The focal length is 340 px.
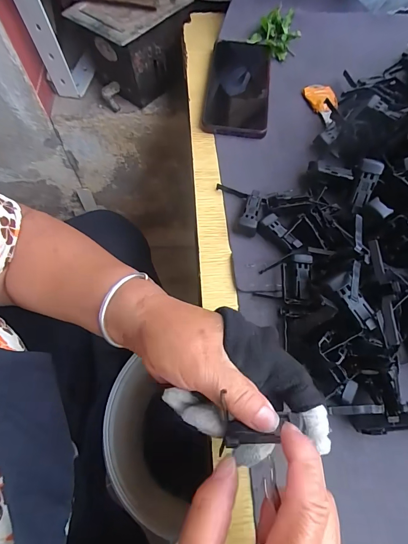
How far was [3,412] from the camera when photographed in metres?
0.221

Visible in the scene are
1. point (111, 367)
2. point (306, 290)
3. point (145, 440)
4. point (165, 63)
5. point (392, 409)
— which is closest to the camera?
point (392, 409)

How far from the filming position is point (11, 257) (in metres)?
0.299

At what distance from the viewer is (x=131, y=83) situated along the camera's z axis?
53.1 centimetres

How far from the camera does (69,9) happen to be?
49.3 cm

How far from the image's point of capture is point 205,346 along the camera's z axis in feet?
0.664

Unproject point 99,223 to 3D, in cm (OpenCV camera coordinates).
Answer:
(-13.5, -6.2, 43.9)

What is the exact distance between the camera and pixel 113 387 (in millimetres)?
445

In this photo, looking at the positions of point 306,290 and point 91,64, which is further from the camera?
point 91,64

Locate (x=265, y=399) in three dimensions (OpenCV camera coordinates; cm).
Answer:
(3.8, 7.8, 20.0)

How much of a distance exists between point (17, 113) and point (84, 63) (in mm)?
139

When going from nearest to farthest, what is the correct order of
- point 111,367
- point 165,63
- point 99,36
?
1. point 111,367
2. point 99,36
3. point 165,63

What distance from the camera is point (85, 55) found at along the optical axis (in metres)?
0.562

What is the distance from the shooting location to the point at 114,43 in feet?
1.529

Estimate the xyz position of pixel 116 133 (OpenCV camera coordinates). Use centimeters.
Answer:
(-15.0, -23.6, 58.8)

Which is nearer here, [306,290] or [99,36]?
[306,290]

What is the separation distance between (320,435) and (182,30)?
55.0 centimetres

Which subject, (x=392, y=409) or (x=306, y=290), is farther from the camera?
(x=306, y=290)

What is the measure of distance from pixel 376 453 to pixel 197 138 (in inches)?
14.19

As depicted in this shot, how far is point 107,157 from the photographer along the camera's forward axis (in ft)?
2.081

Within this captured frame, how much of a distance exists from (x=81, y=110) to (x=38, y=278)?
386 millimetres

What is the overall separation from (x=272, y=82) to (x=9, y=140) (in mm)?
443

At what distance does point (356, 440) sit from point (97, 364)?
11.79 inches
